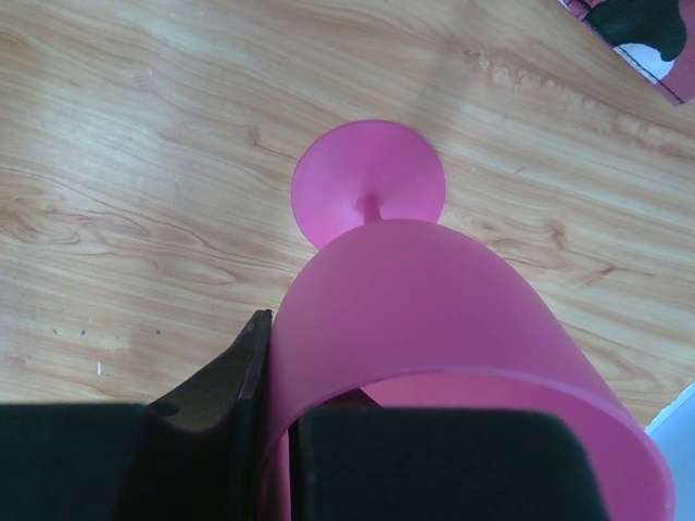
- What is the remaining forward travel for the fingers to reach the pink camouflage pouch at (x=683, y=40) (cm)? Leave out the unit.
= 8.9
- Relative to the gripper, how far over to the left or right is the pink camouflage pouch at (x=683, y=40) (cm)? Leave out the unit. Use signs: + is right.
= +14.5
